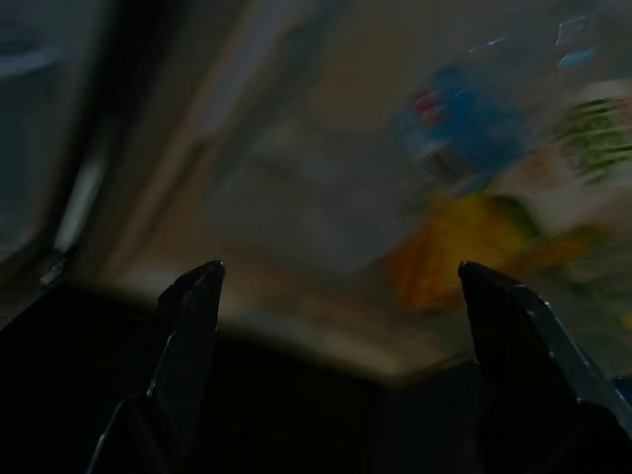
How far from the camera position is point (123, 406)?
62 millimetres

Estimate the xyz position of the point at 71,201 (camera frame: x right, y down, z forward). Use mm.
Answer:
(-242, -33, 391)

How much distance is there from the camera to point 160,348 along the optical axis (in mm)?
71

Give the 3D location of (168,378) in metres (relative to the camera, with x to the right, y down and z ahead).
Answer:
(-0.026, 0.025, 0.069)

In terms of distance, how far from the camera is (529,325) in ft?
0.246

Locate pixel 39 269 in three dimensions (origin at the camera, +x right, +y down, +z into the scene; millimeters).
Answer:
(-297, 35, 424)

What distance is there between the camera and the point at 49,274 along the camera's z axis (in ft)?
1.413

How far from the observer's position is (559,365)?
0.067 m

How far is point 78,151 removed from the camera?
34.5 cm

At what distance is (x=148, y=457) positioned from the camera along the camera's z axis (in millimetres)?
65

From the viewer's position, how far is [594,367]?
0.067 m

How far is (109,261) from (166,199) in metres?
0.110

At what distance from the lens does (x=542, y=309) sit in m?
0.078
